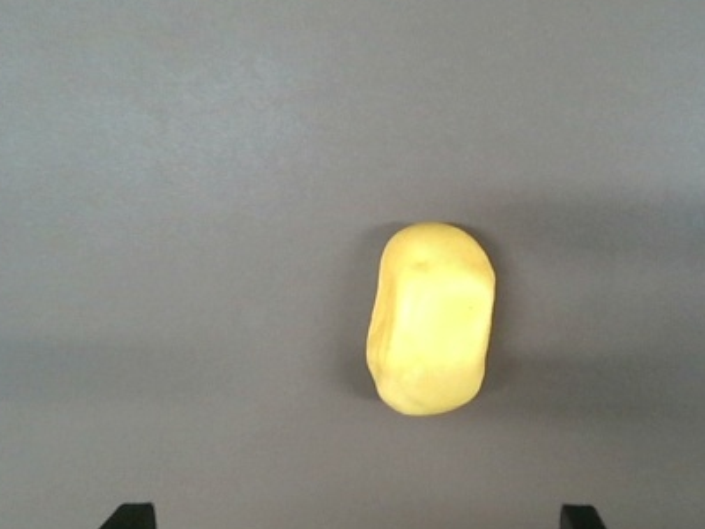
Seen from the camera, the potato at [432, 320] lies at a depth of 30.0 centimeters.
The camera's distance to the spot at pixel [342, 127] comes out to 34.1 centimeters.
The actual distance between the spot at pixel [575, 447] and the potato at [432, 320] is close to 12.2 centimeters.
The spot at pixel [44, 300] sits 36.6 centimeters from the camera.
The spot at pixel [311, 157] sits 34.4 centimeters from the camera.
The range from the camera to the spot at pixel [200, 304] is 35.9 centimeters.
